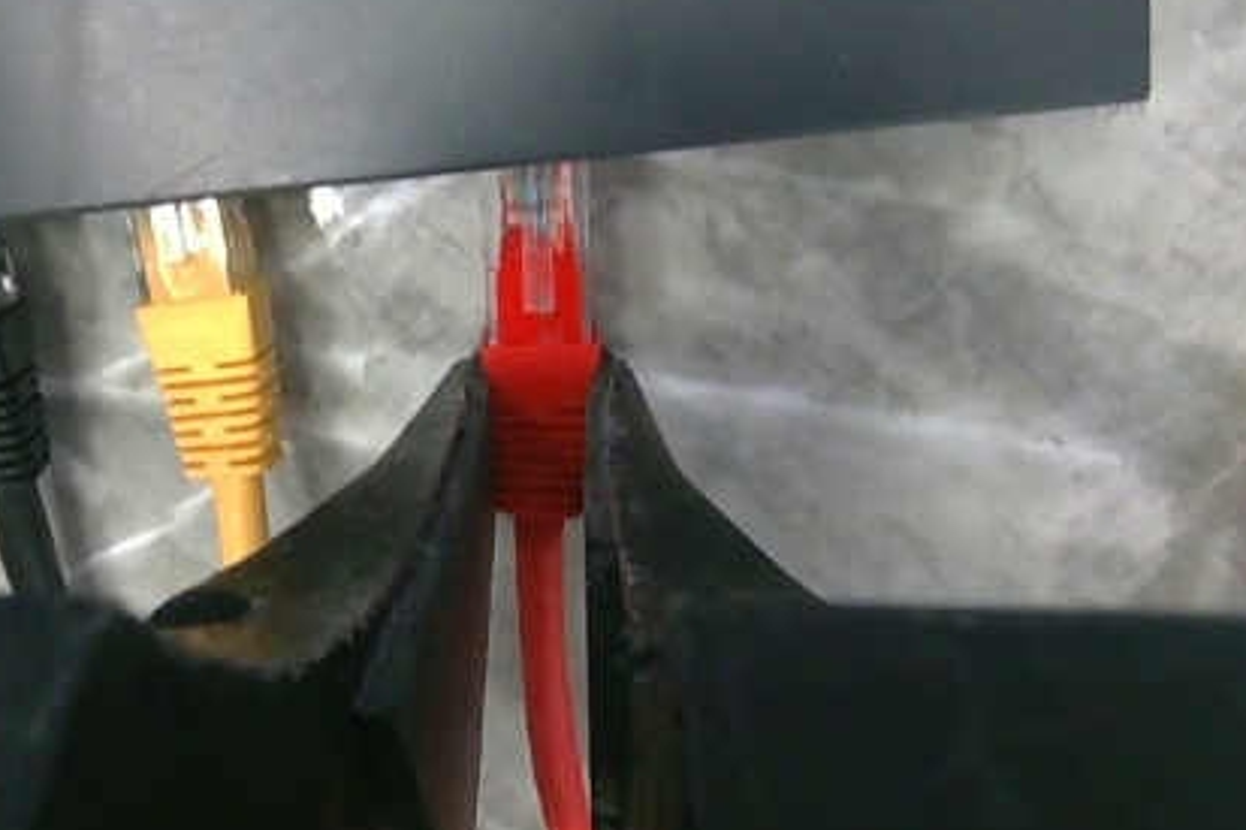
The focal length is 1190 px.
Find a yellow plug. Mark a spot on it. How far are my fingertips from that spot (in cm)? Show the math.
Where the fingertips would meet: pixel (541, 388), depth ~ 14.9 cm
Yellow plug: pixel (209, 309), depth ~ 13.5 cm
Ahead = object depth - fingertip depth = 13.5 - 14.9 = -1.4 cm
Right of the fingertips ~ -3.7 cm
Down from the fingertips ~ -1.1 cm
Distance = sqrt(ahead**2 + right**2 + down**2) = sqrt((-1.4)**2 + (-3.7)**2 + (-1.1)**2) = 4.1 cm
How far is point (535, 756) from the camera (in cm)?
5.0
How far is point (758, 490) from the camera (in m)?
0.154
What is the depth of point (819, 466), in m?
0.153
